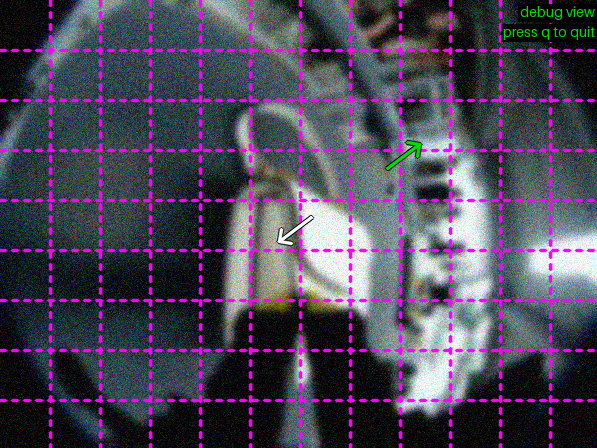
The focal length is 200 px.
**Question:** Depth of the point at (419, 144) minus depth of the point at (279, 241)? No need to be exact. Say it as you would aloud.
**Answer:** three hundred fifty-three centimetres

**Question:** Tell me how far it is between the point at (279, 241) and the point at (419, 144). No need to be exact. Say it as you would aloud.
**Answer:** four hundred eighty-four centimetres

